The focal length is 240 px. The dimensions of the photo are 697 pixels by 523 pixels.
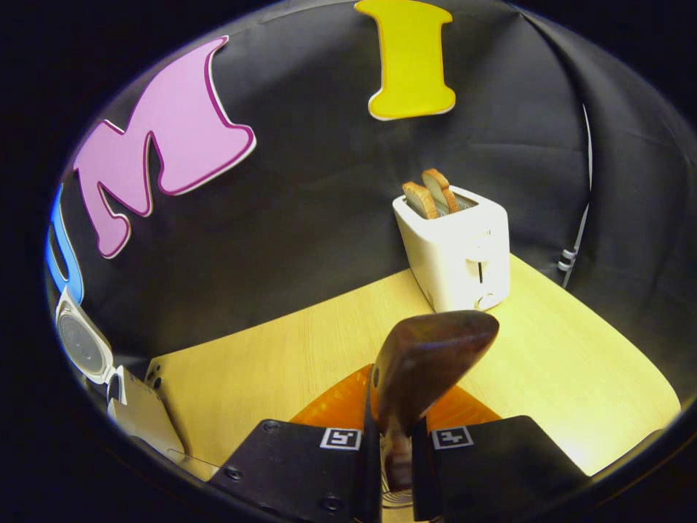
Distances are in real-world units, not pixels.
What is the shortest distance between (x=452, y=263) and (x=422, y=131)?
0.253 metres

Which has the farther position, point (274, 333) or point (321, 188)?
point (274, 333)

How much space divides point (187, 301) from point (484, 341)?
479mm

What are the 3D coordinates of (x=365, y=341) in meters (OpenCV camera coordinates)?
(0.024, 0.143, 0.349)

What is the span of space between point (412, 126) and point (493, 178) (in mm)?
196

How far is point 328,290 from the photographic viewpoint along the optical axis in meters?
0.460

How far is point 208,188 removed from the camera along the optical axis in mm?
262

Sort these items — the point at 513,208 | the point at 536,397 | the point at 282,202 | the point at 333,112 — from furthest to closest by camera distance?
the point at 513,208 > the point at 282,202 > the point at 333,112 > the point at 536,397

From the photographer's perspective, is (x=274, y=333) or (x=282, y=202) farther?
(x=274, y=333)

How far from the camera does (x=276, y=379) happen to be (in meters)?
0.335

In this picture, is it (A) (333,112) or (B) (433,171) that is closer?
(A) (333,112)

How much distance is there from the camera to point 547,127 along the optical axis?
253mm

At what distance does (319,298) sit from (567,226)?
611mm

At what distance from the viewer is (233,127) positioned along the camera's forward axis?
0.710 feet

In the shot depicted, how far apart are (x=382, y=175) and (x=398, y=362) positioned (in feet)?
1.134

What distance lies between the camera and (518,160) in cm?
32.3

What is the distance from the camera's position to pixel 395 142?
31.5 cm

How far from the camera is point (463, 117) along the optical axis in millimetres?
298

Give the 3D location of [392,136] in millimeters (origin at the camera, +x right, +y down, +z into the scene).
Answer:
(59, -218, 308)

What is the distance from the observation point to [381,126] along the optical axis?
0.292 meters

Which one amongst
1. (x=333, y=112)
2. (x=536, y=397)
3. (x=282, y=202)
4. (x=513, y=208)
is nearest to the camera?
(x=536, y=397)

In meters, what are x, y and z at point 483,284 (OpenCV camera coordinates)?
(0.173, 0.033, 0.266)

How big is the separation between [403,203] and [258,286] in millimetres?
301
